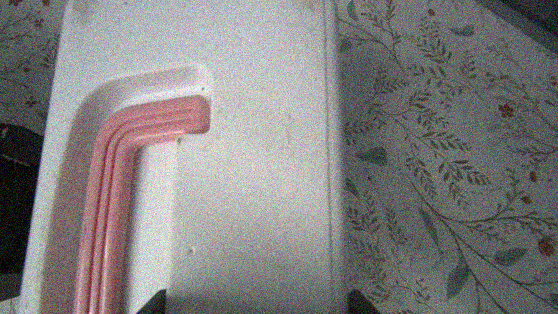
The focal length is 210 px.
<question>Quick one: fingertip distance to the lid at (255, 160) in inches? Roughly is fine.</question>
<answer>2</answer>
